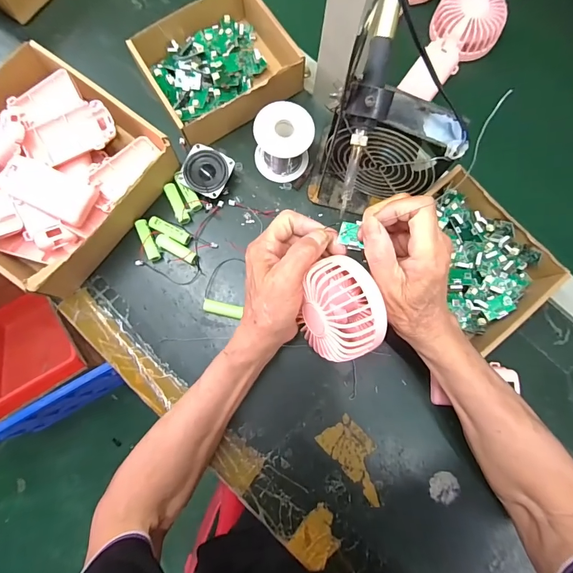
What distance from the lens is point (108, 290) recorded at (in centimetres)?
42.5

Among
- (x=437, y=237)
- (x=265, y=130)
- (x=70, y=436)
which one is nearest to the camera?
(x=437, y=237)

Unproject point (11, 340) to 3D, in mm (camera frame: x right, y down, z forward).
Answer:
(-748, 146, 1002)

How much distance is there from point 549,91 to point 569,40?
61 mm

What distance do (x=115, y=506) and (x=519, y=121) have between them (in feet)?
2.33

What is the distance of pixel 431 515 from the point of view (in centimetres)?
39.3

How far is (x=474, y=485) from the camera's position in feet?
1.29

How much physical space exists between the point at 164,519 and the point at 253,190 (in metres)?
0.36

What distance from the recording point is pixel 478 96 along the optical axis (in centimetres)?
56.5

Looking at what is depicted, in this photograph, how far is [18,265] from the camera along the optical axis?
1.346ft

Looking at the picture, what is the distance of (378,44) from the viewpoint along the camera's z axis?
0.27 meters

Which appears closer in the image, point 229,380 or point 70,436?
point 229,380

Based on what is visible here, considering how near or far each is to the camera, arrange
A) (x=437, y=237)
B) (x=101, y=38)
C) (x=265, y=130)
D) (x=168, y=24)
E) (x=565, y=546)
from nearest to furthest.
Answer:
(x=437, y=237) → (x=565, y=546) → (x=265, y=130) → (x=168, y=24) → (x=101, y=38)

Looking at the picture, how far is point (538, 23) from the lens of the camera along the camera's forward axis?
1.643 feet

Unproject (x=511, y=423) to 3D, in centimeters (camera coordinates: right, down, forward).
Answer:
(19.6, 11.9, 32.1)

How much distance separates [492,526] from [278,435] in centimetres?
24.4

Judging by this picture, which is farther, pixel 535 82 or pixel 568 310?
pixel 535 82

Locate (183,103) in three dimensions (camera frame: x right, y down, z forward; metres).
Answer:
(-0.126, -0.222, 0.449)

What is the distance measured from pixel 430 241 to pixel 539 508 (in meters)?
0.27

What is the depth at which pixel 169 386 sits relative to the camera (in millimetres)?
407

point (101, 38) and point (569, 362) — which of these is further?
point (101, 38)

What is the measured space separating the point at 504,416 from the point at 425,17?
513 mm

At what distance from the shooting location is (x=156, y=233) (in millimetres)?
432
